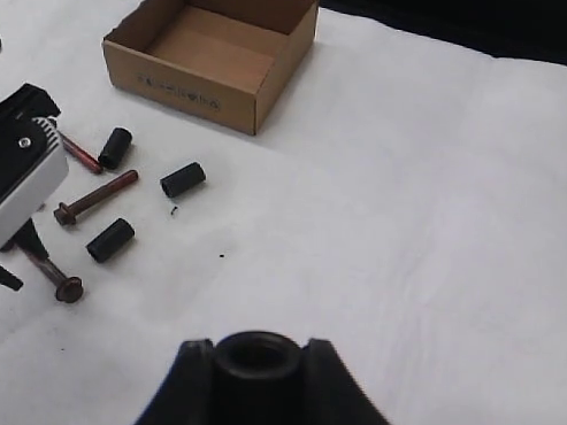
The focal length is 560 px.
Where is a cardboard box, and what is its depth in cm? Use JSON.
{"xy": [184, 92], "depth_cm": 46.8}
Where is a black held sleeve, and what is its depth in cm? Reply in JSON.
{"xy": [255, 384], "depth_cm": 9.8}
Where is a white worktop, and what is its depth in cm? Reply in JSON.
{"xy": [454, 185], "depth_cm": 45.0}
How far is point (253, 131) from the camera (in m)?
0.47
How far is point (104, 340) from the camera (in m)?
0.38
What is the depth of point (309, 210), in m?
0.44
